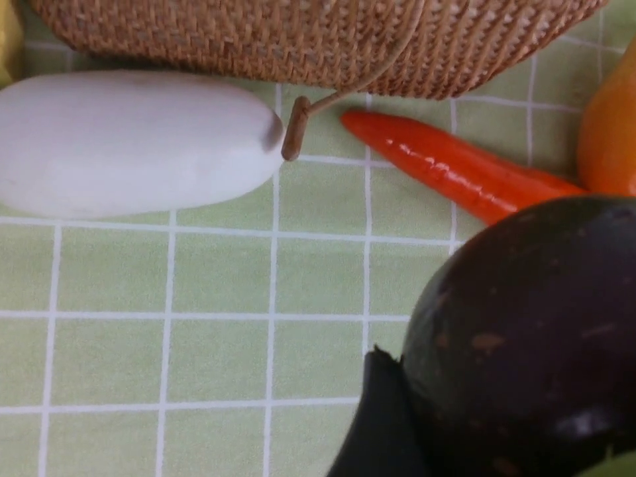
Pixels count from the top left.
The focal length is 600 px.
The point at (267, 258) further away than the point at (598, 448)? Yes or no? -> yes
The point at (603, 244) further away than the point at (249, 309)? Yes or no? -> no
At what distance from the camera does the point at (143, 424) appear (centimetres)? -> 26.4 cm
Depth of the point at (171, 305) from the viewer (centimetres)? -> 27.3 cm
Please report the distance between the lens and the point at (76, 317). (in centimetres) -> 26.2 cm
